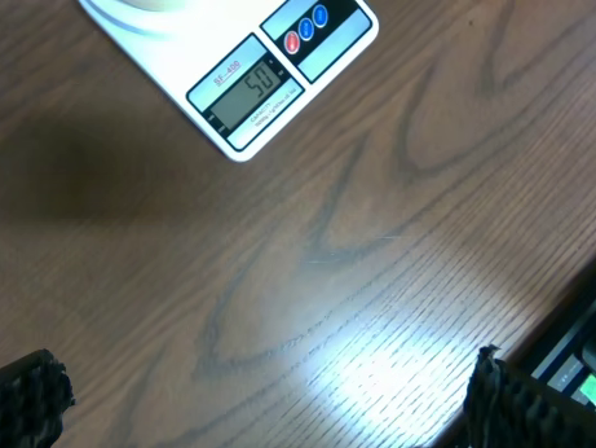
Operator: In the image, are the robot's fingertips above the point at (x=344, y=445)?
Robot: Yes.
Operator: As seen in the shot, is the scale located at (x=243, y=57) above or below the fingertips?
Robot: The scale located at (x=243, y=57) appears above the fingertips in the shot.
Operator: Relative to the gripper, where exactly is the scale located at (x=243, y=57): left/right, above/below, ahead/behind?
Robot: 1.9 cm left, 5.4 cm up and 25.0 cm forward to reach the scale located at (x=243, y=57).
